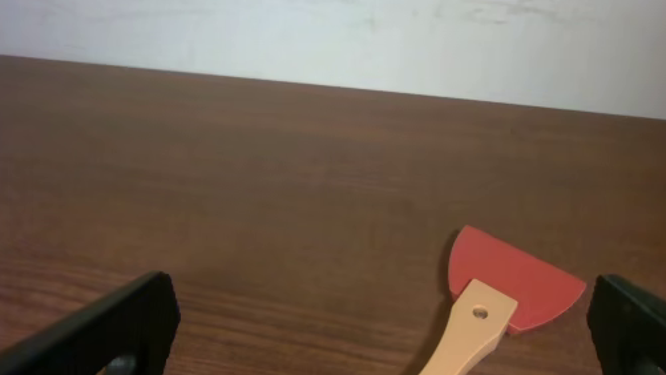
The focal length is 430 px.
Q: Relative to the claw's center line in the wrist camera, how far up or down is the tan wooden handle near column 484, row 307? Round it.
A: down by 0.15 m
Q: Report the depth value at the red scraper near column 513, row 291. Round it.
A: ~0.30 m
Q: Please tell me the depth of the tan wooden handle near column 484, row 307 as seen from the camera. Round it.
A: ~0.29 m
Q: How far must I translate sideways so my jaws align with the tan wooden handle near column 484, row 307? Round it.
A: right by 0.07 m
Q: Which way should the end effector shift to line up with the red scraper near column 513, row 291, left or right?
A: right
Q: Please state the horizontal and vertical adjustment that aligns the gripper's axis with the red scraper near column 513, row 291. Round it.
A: right by 0.09 m; down by 0.15 m
